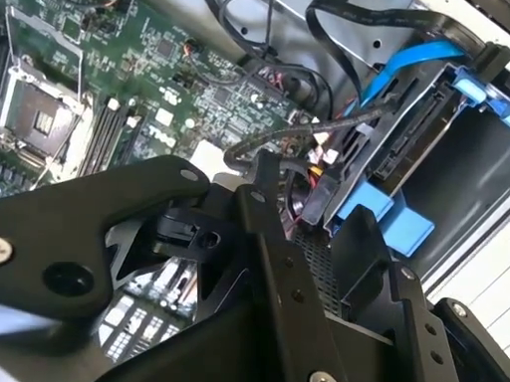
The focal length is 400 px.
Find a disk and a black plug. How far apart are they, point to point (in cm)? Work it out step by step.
Disk: at (412, 146), depth ≈ 21.5 cm
Black plug: at (492, 55), depth ≈ 15.0 cm
Difference across the image ≈ 2.7 cm
Depth difference = 21.5 − 15.0 = 6.5 cm
Straight-line distance = √(difference across the image² + depth difference²) = √(2.7² + 6.5²) = 7.0 cm
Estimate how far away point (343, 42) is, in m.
0.243
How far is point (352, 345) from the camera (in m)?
0.089
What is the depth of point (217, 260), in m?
0.107
